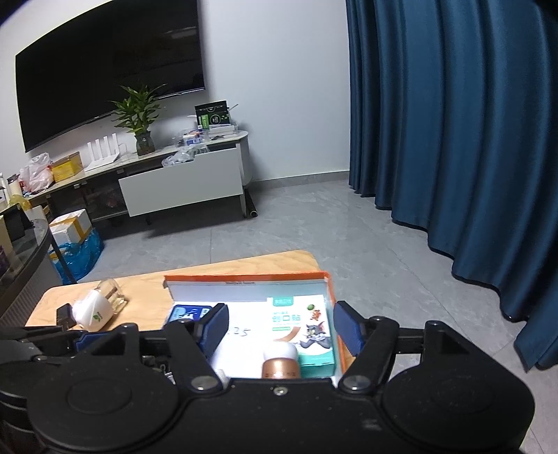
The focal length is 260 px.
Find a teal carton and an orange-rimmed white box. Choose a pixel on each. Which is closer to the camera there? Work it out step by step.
Teal carton: at (299, 319), depth ≈ 28.9 cm
Orange-rimmed white box: at (305, 295), depth ≈ 33.5 cm
Comparison: 28.9 < 33.5
Closer: teal carton
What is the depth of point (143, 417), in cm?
3.9
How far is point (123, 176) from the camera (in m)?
1.16
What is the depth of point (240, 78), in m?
1.35
